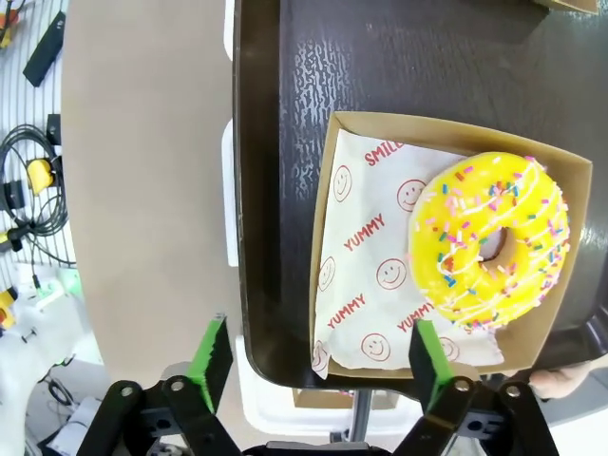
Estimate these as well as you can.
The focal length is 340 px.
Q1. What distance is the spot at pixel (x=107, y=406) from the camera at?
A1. approx. 0.079 meters

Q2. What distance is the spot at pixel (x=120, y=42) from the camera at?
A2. approx. 0.341 meters

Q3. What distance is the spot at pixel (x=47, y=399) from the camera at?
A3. approx. 1.744 meters

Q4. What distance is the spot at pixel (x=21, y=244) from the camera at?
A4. approx. 0.565 meters

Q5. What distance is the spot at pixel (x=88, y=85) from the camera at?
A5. approx. 0.358 meters

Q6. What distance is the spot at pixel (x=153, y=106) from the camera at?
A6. approx. 0.366 meters

